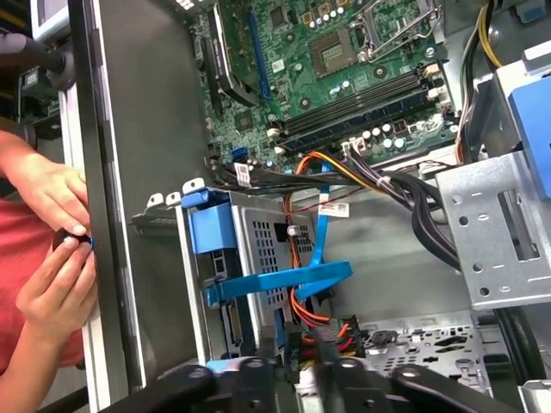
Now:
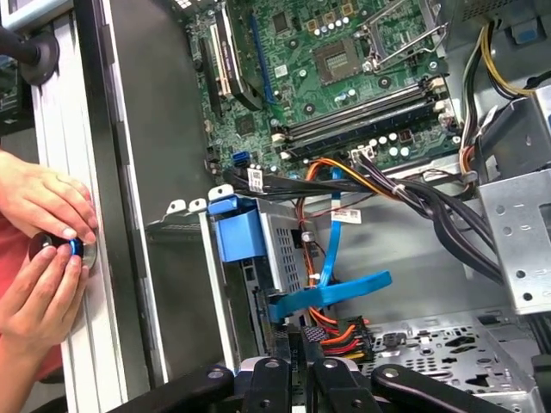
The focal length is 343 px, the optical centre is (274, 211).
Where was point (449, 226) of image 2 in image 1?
[425, 218]
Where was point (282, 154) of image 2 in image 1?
[276, 149]
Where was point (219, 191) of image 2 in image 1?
[192, 184]
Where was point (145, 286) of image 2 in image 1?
[125, 275]
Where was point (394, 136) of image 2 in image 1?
[388, 127]
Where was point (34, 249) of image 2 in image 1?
[57, 243]
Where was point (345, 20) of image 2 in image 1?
[340, 10]
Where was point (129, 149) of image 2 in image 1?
[114, 146]
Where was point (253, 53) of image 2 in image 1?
[248, 50]
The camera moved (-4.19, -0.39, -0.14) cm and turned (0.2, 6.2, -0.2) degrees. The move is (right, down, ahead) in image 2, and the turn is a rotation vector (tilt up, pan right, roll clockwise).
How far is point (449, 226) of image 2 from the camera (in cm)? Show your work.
Match in image 1: (425, 218)
Lens distortion: small
Corrected for the turn = (425, 218) rotated by (-0.2, -6.2, 0.2) degrees = (383, 219)
Shift in x = 383 - 449 = -66 px
Pixels from centre = 383 - 274 = 109 px
Depth = (focal length × move right - pixels from centre × move ahead) / shift = (343 × (-4.19) - 109 × (-0.14)) / (-66) = (-1437.17 - (-15.26)) / (-66) = -1421.91 / (-66) = 21.5 cm
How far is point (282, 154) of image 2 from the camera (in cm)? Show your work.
Match in image 1: (276, 149)
Lens distortion: small
Corrected for the turn = (276, 149) rotated by (-0.2, -6.2, 0.2) degrees = (239, 150)
Shift in x = 239 - 282 = -43 px
Pixels from centre = 239 - 274 = -35 px
Depth = (focal length × move right - pixels from centre × move ahead) / shift = (343 × (-4.19) - (-35) × (-0.14)) / (-43) = (-1437.17 - 4.9) / (-43) = -1442.07 / (-43) = 33.5 cm
